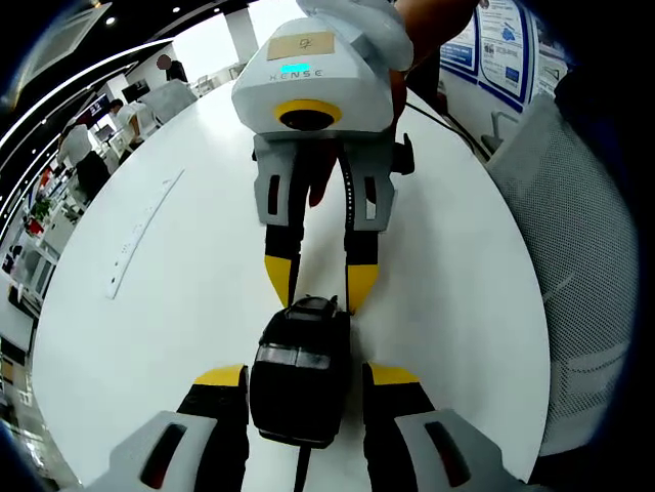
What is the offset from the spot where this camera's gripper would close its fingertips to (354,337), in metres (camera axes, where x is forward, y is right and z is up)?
(0.049, 0.029, -0.004)

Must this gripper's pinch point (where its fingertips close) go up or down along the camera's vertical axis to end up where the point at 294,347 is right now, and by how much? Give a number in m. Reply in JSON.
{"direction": "up", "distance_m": 0.022}

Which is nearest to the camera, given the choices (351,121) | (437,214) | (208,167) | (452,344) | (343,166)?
(351,121)

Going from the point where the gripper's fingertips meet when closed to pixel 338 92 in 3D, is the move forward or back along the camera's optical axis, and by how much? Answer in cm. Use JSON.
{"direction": "back", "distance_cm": 5.2}

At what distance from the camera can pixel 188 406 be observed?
0.194 feet

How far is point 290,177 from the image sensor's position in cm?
13.5

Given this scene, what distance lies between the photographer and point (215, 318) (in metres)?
0.19

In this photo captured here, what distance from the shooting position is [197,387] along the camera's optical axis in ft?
0.24

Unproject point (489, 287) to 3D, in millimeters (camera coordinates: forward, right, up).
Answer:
(164, 174, -28)

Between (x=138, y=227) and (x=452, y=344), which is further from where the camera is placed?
(x=138, y=227)

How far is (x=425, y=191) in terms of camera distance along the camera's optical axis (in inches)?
9.49

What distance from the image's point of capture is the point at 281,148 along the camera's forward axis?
0.13 m

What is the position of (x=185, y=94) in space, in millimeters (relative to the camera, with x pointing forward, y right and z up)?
(1021, -917, 1168)

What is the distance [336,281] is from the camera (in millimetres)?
194

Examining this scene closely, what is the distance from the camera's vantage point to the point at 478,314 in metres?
0.15

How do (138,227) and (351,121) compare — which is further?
(138,227)

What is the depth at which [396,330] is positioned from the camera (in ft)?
0.53

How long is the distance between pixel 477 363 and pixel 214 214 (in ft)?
1.11

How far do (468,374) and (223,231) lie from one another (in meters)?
0.30

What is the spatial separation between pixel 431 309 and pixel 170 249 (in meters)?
0.31

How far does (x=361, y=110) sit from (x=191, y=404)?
5.39 inches

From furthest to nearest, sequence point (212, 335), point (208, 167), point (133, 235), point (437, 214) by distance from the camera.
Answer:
point (208, 167) > point (133, 235) > point (437, 214) > point (212, 335)

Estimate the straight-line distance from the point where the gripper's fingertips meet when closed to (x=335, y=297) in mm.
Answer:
72

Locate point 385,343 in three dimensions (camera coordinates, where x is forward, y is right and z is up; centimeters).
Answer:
(15.8, 5.6, -6.7)

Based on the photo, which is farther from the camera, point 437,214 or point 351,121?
point 437,214

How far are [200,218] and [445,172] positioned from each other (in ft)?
1.17

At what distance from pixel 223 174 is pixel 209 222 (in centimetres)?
11.1
